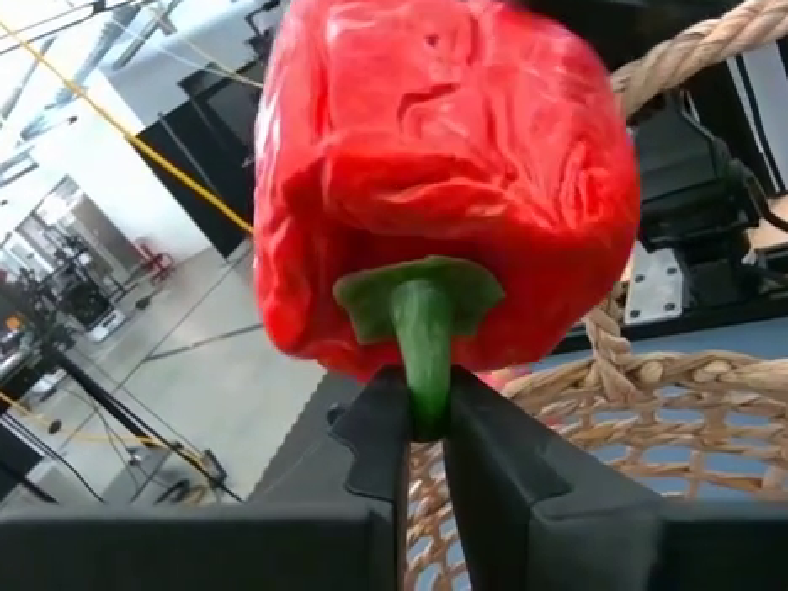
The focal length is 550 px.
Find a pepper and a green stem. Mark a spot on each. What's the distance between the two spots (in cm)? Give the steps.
Pepper: pixel (438, 170), depth ≈ 9.3 cm
Green stem: pixel (426, 347), depth ≈ 9.8 cm
Difference across the image ≈ 3.1 cm
Depth difference = 9.8 − 9.3 = 0.5 cm
Distance = √(difference across the image² + depth difference²) = √(3.1² + 0.5²) = 3.1 cm
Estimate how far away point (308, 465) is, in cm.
6.5
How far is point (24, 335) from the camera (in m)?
2.472
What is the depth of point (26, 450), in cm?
258.5
